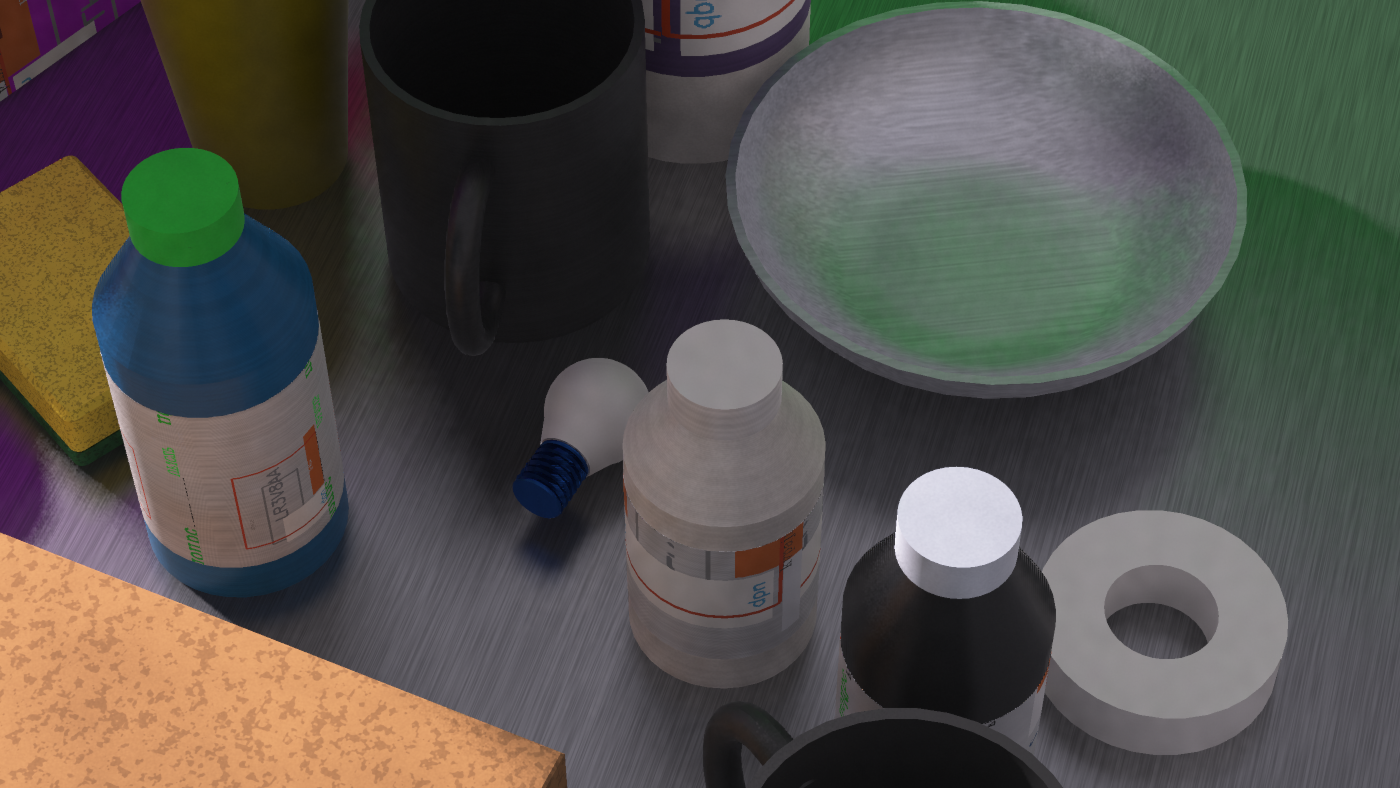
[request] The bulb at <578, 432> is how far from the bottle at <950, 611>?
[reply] 176 mm
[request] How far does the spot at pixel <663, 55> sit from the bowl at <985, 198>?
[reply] 114 mm
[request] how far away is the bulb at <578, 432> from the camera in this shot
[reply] 837 mm
